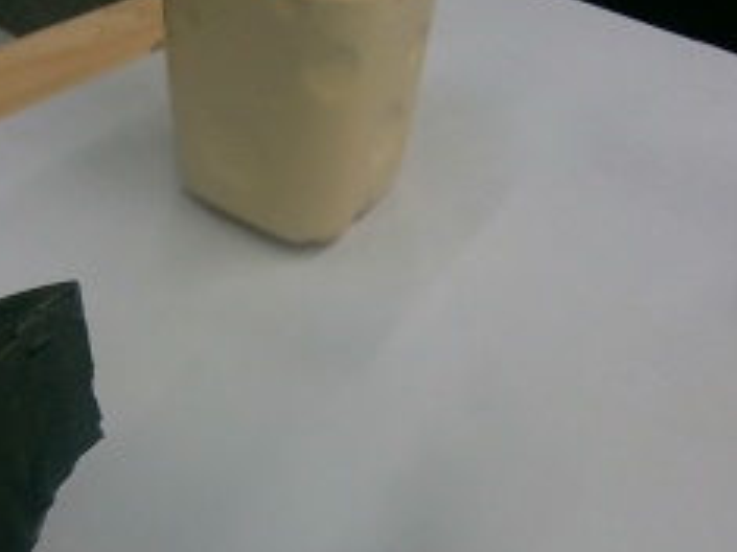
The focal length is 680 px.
Compute the depth of the cream square cup near (299,58) in camera coordinates. Roughly is fine. Tell me briefly. -> Somewhere near 0.22 m.
depth of pixel (471,550)
Roughly is fine. Tell me briefly. -> Approximately 0.20 m.
Quick one: pixel (170,283) or pixel (17,17), which is farther out from the camera? Tell me briefly. -> pixel (17,17)
the depth at pixel (600,493)? Roughly is fine. Tell me briefly. -> Estimated at 0.22 m.
If I'm looking through this camera, how far away is pixel (352,202)? Roughly is fine. Tell me briefly. -> I'd say 0.28 m.
